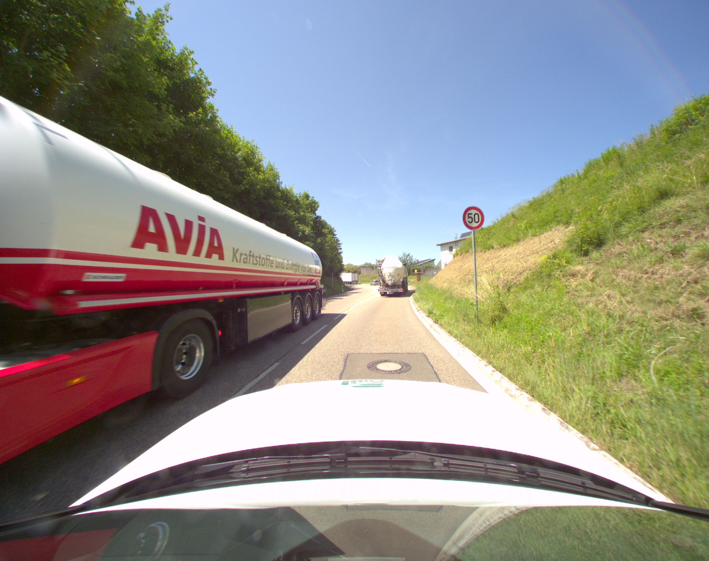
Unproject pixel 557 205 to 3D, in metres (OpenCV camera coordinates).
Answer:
(8.47, -3.11, 11.37)

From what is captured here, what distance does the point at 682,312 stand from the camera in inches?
123

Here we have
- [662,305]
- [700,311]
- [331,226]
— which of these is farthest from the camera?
[331,226]

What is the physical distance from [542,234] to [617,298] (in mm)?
8608

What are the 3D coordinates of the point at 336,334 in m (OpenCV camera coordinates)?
(-0.67, 1.58, 7.63)

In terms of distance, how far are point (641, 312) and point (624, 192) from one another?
668 centimetres

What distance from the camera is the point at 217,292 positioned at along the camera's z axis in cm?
445

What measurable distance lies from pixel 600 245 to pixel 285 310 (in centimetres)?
792

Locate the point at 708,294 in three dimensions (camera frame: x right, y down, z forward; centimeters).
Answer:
(411, 18, 313)

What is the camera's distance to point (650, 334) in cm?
306

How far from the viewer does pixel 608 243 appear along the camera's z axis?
6.07 m

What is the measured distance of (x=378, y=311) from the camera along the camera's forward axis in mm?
13574

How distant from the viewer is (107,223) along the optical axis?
2.78 meters

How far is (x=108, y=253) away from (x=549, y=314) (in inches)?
262

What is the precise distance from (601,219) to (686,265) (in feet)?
12.3

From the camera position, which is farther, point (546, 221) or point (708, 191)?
point (546, 221)

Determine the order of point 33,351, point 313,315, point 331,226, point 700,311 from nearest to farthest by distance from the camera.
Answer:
point 33,351, point 700,311, point 313,315, point 331,226

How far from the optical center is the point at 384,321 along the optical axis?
985 centimetres

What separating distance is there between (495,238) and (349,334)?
14.3 m

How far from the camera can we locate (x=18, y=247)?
8.57ft

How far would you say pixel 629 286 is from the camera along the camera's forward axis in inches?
164

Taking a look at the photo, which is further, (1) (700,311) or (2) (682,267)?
(2) (682,267)

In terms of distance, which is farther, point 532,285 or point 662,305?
point 532,285
